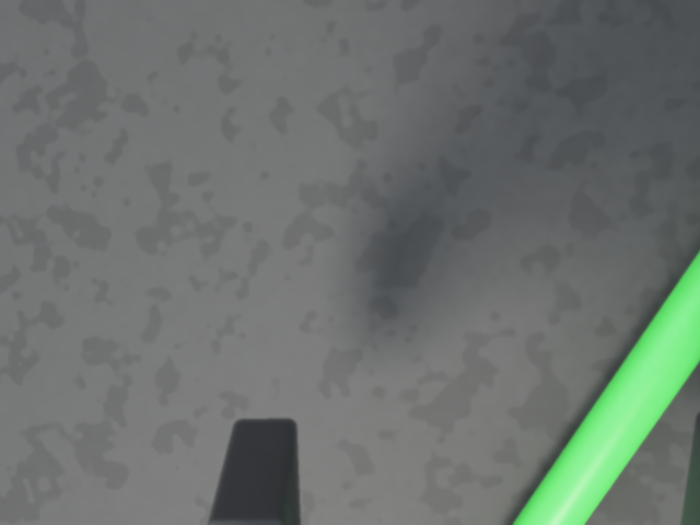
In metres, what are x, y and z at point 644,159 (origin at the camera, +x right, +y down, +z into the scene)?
(0.042, -0.015, 0.107)

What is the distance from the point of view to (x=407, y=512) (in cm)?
12.1

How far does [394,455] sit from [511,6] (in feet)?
0.229

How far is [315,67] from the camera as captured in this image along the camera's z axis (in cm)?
11.7

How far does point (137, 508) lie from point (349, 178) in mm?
67

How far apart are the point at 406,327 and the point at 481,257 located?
16mm

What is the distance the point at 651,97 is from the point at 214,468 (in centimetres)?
8.9

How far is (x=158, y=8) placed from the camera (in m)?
0.122

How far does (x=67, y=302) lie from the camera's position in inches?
5.15

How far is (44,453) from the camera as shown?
0.135 metres

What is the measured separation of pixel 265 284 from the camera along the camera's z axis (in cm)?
12.2

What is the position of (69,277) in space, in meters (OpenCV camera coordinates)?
(-0.047, 0.002, 0.130)

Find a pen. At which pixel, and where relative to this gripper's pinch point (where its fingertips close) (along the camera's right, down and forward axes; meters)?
(689, 318), offset (0.028, -0.019, 0.013)

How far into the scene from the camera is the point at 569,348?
0.112 m

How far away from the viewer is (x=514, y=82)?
0.111 metres
